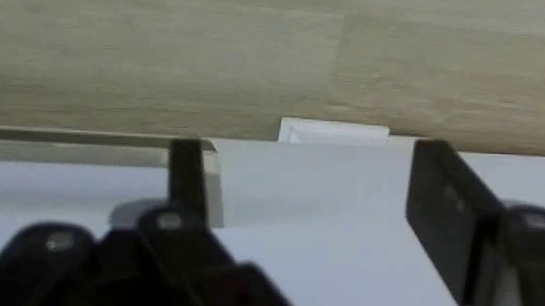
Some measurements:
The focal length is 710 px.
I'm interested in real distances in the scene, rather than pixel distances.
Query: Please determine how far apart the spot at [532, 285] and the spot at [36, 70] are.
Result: About 94.1 cm, straight-line.
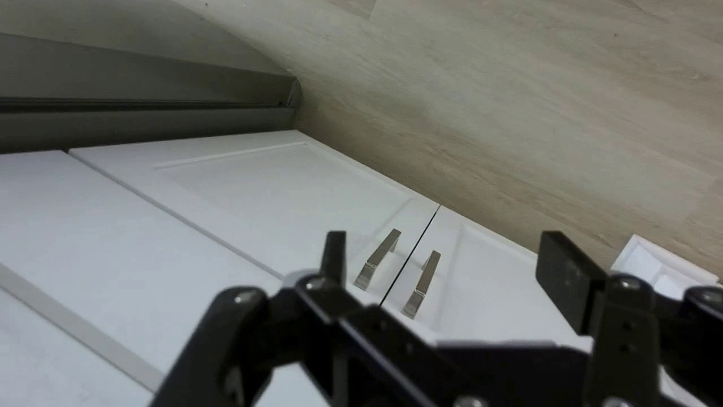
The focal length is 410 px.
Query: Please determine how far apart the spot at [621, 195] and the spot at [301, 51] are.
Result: About 80.7 cm, straight-line.
